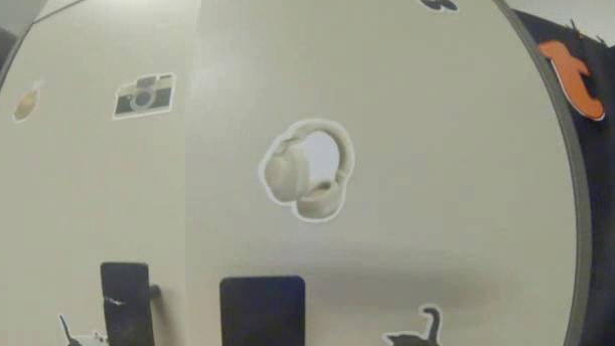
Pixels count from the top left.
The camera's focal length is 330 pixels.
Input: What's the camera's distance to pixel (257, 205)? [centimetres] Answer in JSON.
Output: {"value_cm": 16.8}
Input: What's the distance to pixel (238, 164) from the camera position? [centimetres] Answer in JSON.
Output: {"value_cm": 17.4}
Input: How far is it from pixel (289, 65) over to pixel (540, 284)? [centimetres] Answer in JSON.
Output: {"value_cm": 21.6}
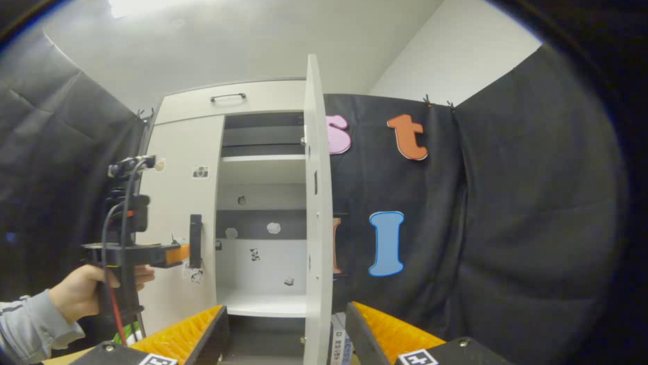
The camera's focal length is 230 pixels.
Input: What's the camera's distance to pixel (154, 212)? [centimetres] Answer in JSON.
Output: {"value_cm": 43.6}
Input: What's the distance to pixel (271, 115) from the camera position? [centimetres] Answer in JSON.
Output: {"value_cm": 58.2}
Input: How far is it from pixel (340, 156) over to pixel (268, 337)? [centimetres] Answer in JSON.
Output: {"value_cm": 82.1}
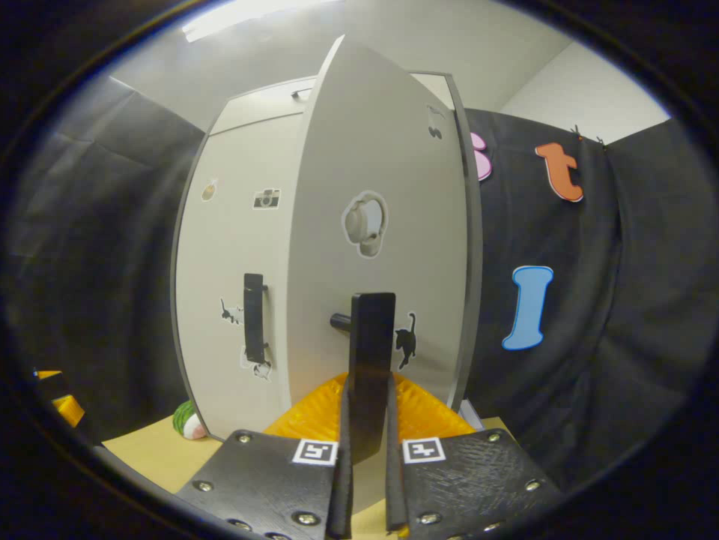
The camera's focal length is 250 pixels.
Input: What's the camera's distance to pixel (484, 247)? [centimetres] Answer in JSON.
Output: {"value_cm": 58.0}
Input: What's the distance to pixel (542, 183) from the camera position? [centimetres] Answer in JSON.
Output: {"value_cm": 52.0}
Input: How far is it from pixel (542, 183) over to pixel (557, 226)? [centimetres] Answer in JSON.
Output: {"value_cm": 15.8}
